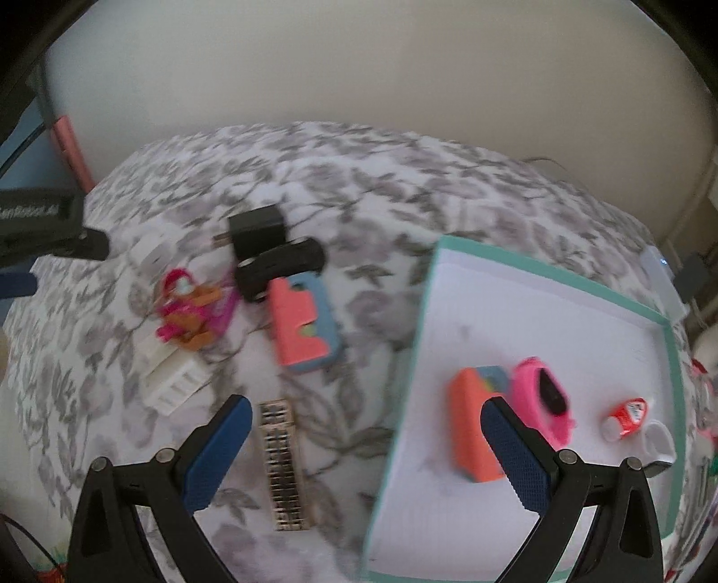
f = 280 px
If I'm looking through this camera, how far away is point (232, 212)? roughly 26.2 cm
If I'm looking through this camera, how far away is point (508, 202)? roughly 26.8 cm
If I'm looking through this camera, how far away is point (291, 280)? roughly 19.1 cm
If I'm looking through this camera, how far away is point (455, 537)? roughly 11.7 cm
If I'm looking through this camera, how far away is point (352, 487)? roughly 13.8 cm
